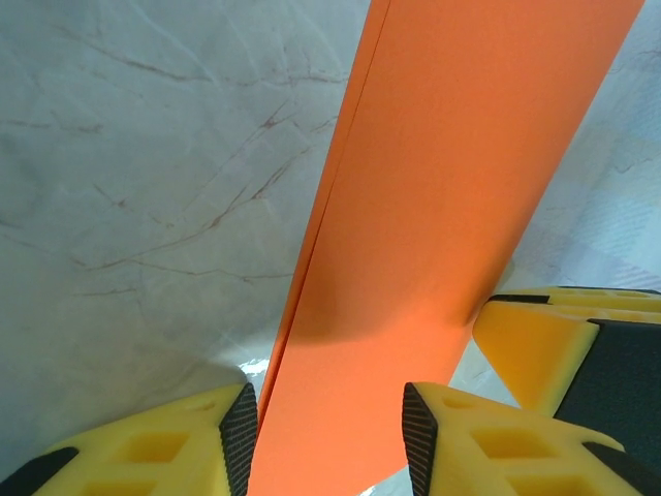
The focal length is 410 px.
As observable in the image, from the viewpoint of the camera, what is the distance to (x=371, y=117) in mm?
78

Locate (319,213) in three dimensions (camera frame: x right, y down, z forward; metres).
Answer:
(-0.001, -0.007, 0.081)

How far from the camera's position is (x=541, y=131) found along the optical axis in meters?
0.122

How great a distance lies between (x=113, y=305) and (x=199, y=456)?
0.027 metres

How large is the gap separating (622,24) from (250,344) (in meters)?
0.144

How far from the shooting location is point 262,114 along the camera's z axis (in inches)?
2.52

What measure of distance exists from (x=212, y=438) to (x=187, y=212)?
3.7 cm

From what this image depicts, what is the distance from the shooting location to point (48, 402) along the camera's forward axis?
0.208ft

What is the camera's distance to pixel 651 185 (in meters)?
0.231

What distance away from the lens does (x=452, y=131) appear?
9.5cm

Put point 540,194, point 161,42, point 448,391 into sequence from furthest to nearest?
point 540,194
point 448,391
point 161,42

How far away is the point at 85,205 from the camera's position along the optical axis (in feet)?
0.178

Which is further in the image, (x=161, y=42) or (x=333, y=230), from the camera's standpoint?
(x=333, y=230)

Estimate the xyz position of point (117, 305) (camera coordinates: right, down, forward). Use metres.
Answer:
(-0.033, 0.009, 0.063)

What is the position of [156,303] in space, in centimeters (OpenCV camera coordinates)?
(-2.8, 0.9, 6.8)

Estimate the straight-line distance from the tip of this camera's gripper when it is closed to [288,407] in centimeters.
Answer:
1.7

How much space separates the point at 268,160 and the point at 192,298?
0.028 metres

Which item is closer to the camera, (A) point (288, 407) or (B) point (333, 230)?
(B) point (333, 230)

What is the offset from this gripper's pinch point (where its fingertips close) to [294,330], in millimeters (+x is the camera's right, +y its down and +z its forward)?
(-8, -17, 0)

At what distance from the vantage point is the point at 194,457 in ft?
0.198

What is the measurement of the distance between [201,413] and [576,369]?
98 mm

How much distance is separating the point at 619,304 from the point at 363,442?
0.102 m

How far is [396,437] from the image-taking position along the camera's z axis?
16.0 cm

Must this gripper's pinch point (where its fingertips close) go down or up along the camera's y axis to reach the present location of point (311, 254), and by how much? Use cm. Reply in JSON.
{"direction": "up", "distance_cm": 3.4}

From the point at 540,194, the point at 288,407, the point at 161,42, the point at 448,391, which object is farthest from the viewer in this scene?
the point at 540,194

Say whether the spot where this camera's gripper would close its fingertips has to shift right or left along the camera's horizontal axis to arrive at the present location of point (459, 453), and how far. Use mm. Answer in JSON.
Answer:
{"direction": "right", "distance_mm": 19}

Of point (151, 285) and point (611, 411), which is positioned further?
point (611, 411)
